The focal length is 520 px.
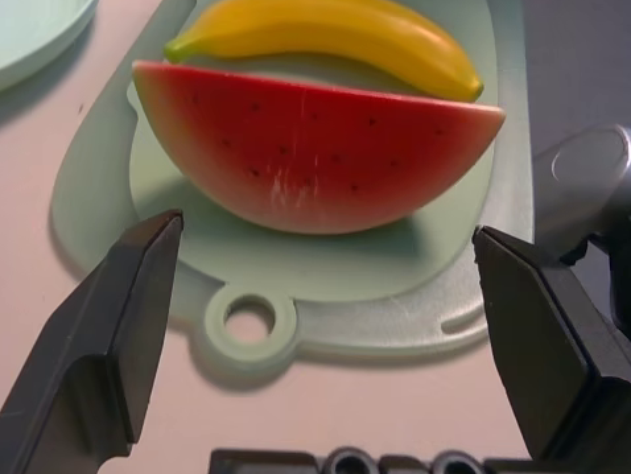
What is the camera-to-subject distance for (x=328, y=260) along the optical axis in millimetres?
213

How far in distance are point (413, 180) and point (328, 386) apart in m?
0.080

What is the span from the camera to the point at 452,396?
0.195 metres

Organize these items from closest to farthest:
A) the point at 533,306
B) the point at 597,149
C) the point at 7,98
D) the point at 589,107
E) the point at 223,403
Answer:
the point at 533,306
the point at 223,403
the point at 7,98
the point at 597,149
the point at 589,107

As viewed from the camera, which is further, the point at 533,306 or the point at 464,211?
the point at 464,211

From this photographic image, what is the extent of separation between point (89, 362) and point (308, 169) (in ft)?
0.395

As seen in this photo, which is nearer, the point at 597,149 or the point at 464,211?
the point at 464,211

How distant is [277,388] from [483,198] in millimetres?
125

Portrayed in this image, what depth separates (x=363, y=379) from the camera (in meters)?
0.195

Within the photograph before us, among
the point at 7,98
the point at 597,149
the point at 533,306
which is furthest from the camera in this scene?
the point at 597,149

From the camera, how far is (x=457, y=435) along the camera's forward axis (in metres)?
0.190

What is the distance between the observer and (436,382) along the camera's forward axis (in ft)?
0.645

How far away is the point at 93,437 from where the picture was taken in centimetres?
8.4

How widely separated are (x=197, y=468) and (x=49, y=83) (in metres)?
0.211

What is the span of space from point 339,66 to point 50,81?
156 mm

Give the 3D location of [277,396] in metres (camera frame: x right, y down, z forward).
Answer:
(-0.014, 0.057, 0.190)

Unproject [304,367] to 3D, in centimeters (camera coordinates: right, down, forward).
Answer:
(-0.4, 4.8, 19.5)

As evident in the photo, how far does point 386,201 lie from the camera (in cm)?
19.1

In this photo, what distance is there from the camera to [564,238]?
0.526 m

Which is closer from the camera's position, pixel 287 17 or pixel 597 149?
pixel 287 17

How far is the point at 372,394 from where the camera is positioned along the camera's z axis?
0.633ft

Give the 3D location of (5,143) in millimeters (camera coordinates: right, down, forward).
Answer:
(-152, -46, 244)

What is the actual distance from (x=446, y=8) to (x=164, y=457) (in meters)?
0.295
